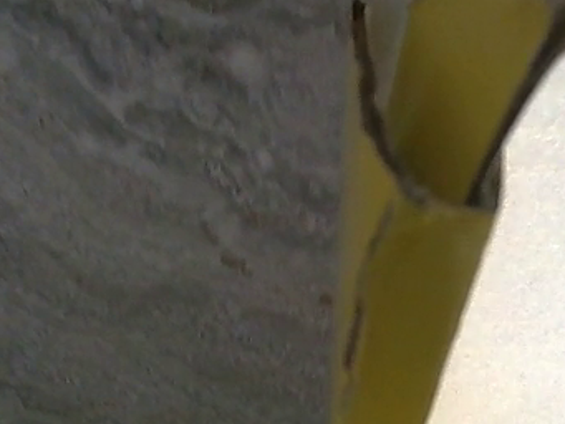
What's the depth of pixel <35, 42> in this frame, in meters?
about 0.257 meters
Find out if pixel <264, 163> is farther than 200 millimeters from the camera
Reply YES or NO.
YES
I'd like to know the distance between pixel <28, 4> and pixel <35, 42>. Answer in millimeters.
about 20 millimeters
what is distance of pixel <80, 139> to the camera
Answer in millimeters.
about 238 millimeters
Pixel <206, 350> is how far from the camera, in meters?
about 0.205 meters
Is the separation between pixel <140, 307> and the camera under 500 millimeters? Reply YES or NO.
YES
